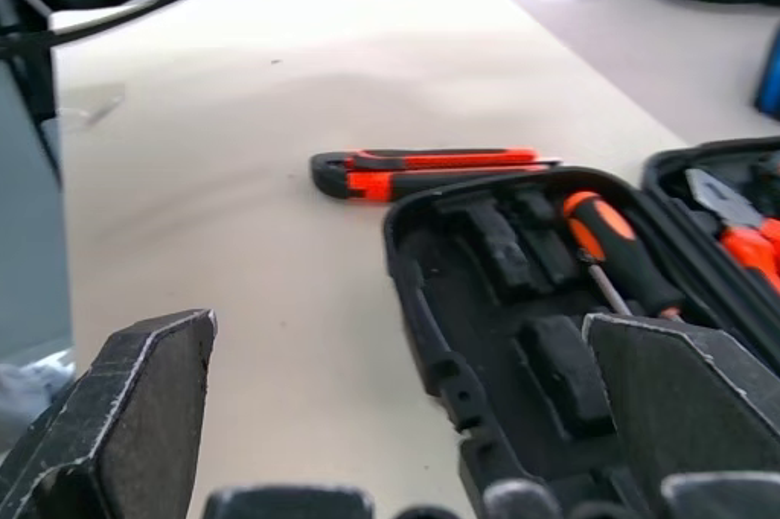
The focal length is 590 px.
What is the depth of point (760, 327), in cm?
23.4
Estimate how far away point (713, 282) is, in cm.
25.2
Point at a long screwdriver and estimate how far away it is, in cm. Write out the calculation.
Position in the image: (600, 230)
Endpoints: (608, 273), (642, 242)
Apparent span = √((642 - 608)² + (273 - 242)²) = 46 px
Physical span ≈ 2.2 cm
Depth = focal length · physical span / apparent span = 590 · 2.2 / 46 = 28.2 cm
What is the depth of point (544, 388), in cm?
23.9
